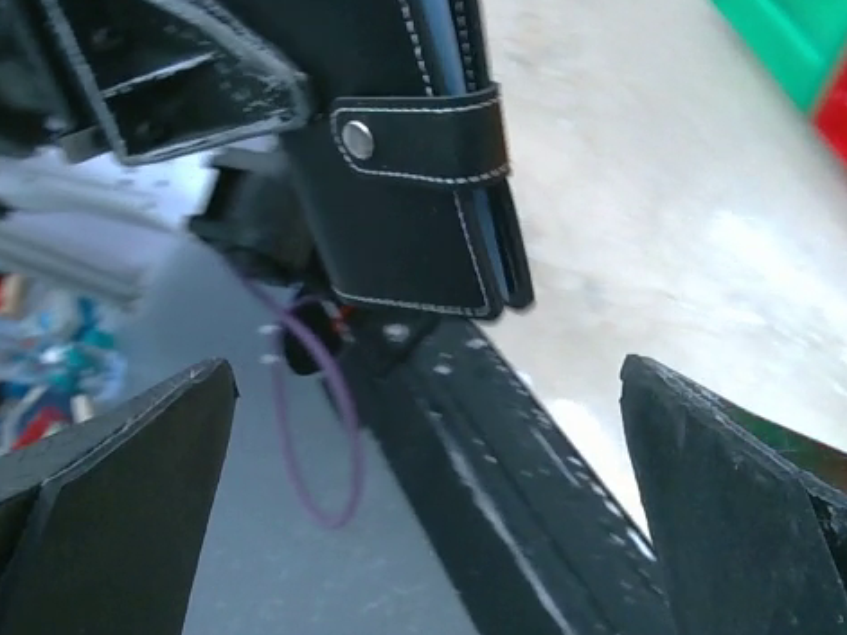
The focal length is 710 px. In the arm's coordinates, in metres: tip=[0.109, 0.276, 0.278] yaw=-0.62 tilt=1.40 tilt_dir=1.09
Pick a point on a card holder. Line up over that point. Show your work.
Card holder: pixel (398, 155)
Spot straight below the gripper: (770, 524)
Gap right in the image ≈ 0.005 m (measured in the arm's xy plane; from this camera angle, the point appears left of the landing spot)
Gap up in the image ≈ 0.045 m
Image right, in the arm's axes = (cos(yaw), sin(yaw)) = (cos(-0.62), sin(-0.62)) = (0.814, -0.581)
Image up, in the arm's axes = (-sin(yaw), cos(yaw)) = (0.581, 0.814)
Move = gap right · image right + gap up · image up = 0.005 · (0.814, -0.581) + 0.045 · (0.581, 0.814) = (0.030, 0.034) m
Goal = tip + move = (0.109, 0.276) + (0.030, 0.034) = (0.139, 0.310) m
Distance to move = √(0.030² + 0.034²) = 0.045 m
Already lined up (within 0.02 m)? 0.045 ≥ 0.02, so no
